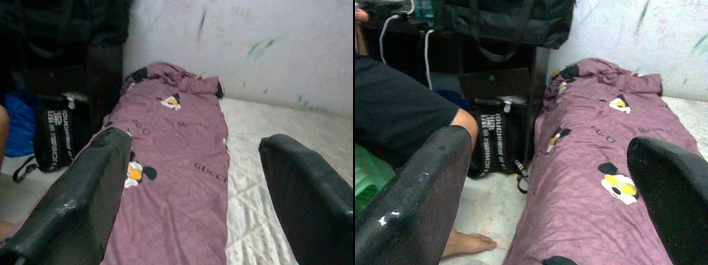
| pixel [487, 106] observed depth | 40.2 inches. |
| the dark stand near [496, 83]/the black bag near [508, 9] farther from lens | The dark stand. |
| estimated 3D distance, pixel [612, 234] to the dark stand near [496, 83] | 26.4 inches. |
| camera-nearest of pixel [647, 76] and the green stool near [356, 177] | The green stool near [356, 177]. |
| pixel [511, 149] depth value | 44.3 inches. |
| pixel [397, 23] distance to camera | 34.9 inches. |
